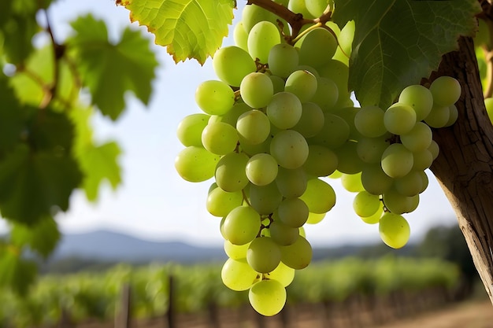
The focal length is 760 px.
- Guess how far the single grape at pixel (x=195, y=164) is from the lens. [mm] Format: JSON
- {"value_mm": 327}
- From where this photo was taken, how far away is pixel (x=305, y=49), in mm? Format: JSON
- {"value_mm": 329}
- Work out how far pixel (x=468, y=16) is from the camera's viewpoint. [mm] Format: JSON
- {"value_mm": 306}
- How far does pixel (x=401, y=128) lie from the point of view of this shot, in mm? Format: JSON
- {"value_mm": 308}
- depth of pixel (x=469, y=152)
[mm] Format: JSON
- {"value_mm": 317}
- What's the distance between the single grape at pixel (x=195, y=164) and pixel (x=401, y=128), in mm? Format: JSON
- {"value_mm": 88}
